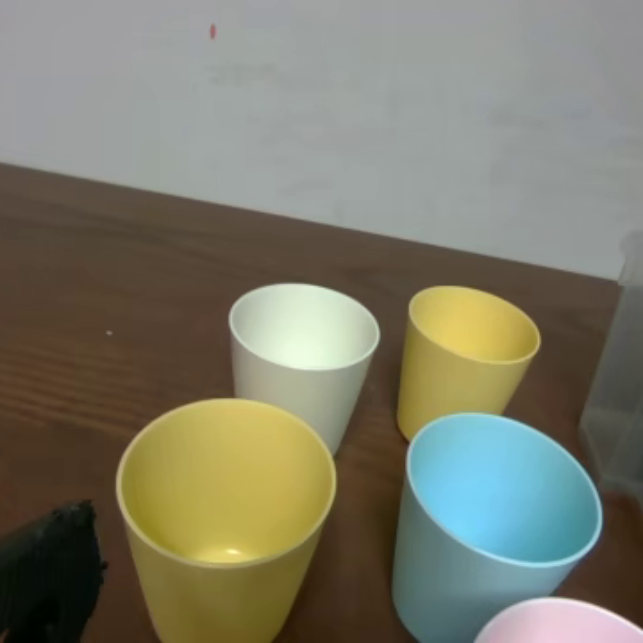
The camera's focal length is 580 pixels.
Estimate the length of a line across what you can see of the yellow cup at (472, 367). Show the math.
Actual size ≈ 6.4 cm
Edges: (404, 359), (523, 374)
Apparent size = √((523 - 404)² + (374 - 359)²) = 120 px
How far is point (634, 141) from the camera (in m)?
0.523
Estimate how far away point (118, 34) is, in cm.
52.3
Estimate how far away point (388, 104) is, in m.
0.528
